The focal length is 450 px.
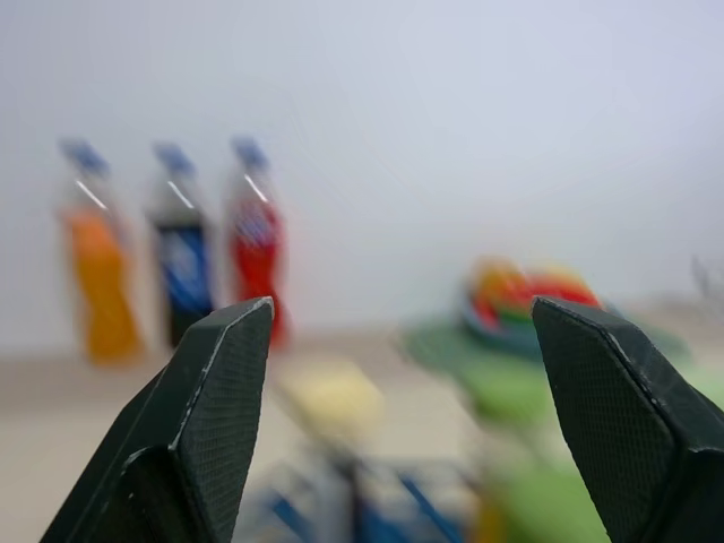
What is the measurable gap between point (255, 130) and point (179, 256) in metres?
0.18

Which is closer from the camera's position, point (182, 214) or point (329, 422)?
point (329, 422)

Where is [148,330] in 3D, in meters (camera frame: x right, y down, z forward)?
(-0.279, 0.076, 0.587)

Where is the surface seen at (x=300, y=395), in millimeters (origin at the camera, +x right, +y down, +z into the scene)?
(-24, 48, 177)

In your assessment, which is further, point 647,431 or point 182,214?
point 182,214

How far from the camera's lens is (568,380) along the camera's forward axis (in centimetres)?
8.8

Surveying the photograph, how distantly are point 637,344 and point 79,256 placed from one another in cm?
56.0

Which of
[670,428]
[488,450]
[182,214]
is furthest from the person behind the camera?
[182,214]

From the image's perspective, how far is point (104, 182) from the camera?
0.53m

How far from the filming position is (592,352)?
7.8cm

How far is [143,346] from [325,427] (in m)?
0.48

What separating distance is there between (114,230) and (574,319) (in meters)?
0.54

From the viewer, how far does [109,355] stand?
0.53 metres

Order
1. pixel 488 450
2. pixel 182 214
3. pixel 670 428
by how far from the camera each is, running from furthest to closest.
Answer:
pixel 182 214 → pixel 488 450 → pixel 670 428

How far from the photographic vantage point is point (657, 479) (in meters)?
0.06

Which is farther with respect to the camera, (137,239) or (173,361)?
(137,239)

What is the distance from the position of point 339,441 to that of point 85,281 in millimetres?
454

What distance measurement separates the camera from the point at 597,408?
7.6 centimetres

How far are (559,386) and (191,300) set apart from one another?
0.51 m

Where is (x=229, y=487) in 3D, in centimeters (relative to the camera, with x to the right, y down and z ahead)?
(-2.2, 3.5, 7.3)

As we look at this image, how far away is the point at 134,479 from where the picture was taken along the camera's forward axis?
57 millimetres

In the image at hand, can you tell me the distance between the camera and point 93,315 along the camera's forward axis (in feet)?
1.72

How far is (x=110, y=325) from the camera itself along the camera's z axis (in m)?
0.53
